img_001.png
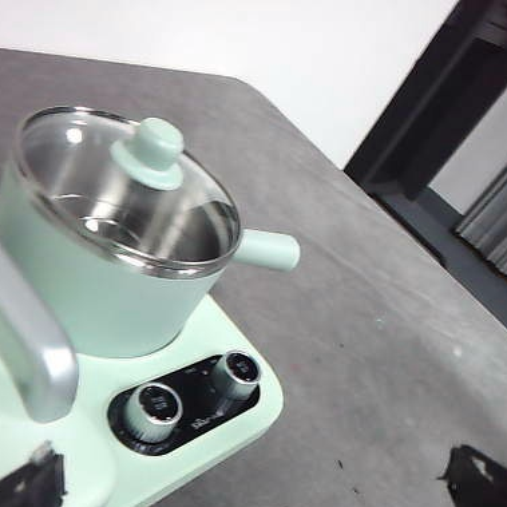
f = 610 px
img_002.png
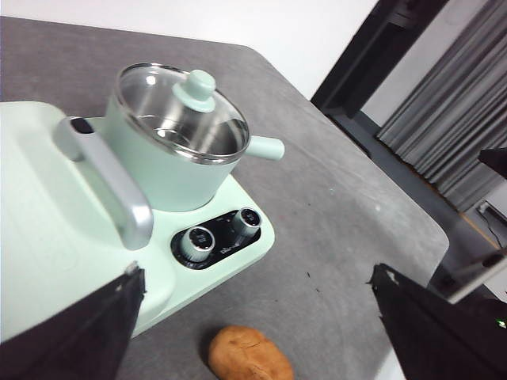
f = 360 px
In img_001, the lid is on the left.
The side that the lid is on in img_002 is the left.
